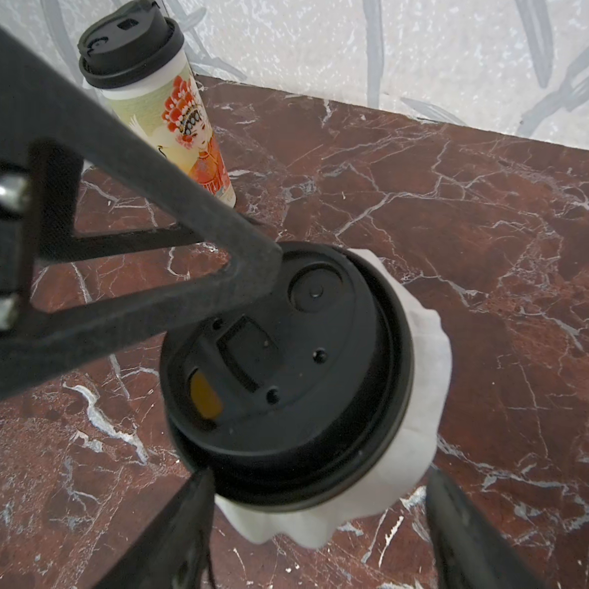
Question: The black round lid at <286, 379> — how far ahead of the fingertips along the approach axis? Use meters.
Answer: 0.019

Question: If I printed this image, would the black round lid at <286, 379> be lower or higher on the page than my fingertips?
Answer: higher

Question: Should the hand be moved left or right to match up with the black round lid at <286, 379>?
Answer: left

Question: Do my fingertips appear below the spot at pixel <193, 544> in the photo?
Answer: no

